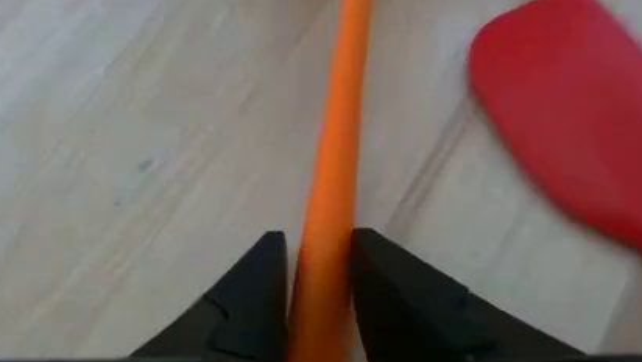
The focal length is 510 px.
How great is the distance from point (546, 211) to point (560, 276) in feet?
0.042

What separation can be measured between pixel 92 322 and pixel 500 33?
0.384 feet

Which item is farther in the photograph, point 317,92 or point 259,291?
point 317,92

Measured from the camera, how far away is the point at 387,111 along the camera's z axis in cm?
12.0

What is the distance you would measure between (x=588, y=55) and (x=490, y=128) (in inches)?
1.05

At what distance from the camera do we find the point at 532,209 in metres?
0.107

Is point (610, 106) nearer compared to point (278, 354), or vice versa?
point (278, 354)

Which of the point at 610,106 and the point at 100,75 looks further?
the point at 100,75

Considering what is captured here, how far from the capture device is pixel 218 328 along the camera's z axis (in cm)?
6.4

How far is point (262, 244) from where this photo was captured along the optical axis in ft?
0.318

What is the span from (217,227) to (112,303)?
1.19 inches

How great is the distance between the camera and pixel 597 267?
0.103m

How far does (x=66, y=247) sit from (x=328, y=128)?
0.072 metres

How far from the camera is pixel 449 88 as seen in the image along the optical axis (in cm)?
12.0

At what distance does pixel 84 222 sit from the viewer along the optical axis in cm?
12.3

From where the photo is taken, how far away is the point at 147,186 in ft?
0.406

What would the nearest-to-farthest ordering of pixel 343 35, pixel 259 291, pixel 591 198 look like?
pixel 259 291, pixel 591 198, pixel 343 35

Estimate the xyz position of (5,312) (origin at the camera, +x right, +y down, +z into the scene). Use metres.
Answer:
(-0.078, 0.033, 0.118)

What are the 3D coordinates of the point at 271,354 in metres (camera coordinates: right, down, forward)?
(-0.007, 0.024, 0.071)

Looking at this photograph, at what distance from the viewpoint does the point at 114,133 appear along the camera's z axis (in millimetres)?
130

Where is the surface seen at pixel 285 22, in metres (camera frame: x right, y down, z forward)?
(-0.010, -0.043, 0.134)

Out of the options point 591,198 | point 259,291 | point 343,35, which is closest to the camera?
point 259,291
